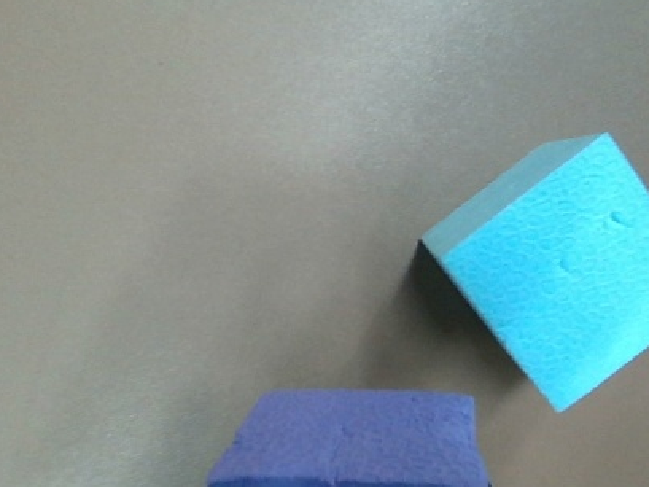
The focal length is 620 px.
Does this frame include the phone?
no
